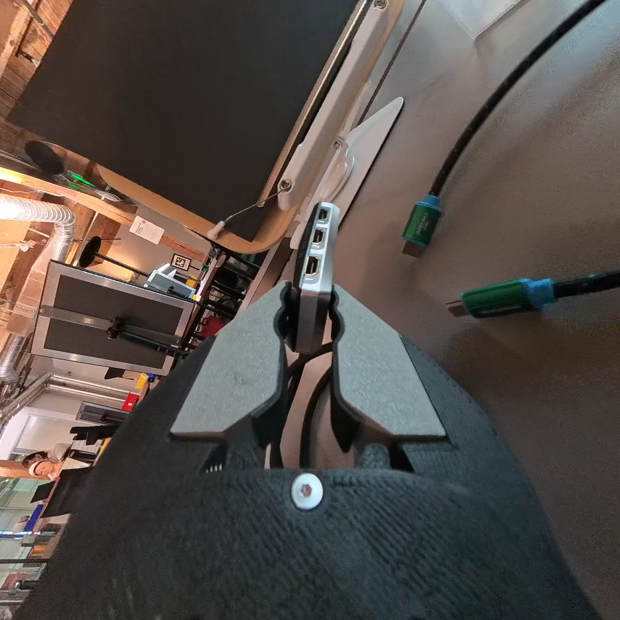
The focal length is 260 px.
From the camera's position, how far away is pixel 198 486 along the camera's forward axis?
51mm

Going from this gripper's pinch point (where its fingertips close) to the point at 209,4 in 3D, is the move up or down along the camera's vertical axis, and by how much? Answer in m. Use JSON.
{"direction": "up", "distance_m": 0.305}

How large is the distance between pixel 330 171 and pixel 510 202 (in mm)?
338

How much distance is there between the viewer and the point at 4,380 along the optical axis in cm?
453.4

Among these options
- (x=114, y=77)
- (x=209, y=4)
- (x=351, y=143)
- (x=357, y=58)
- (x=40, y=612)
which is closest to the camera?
(x=40, y=612)

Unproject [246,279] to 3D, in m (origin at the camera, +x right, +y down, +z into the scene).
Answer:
(-0.920, -0.440, 3.752)

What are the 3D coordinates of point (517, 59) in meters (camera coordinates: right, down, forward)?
(0.155, -0.187, 0.194)

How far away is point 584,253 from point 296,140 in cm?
23.7

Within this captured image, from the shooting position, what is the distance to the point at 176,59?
0.275 metres

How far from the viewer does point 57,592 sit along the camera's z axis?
4.1 cm

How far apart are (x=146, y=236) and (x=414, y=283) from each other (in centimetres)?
513.4

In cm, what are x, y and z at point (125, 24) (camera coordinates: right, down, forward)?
(-21.5, -33.2, 30.2)

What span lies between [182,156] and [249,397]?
0.290 meters

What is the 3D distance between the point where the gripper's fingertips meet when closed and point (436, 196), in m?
0.117

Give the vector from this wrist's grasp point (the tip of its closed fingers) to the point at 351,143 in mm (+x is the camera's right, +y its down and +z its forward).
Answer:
(68, -254, 267)

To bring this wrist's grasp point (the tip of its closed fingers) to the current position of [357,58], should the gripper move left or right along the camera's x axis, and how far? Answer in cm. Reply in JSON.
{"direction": "right", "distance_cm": 4.5}

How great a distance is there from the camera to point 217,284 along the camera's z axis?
258.5cm

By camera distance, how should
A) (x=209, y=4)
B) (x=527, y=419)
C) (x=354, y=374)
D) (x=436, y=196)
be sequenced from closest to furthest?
(x=354, y=374) < (x=527, y=419) < (x=436, y=196) < (x=209, y=4)

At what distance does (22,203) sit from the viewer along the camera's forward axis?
2.928 metres

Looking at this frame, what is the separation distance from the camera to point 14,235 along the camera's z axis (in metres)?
3.771

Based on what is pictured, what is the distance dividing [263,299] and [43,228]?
6.082m

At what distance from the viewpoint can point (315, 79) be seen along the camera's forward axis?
0.252m

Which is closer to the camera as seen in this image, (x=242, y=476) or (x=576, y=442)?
(x=242, y=476)

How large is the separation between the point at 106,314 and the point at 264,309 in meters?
0.717

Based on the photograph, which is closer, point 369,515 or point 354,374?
point 369,515

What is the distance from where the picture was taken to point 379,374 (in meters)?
0.079
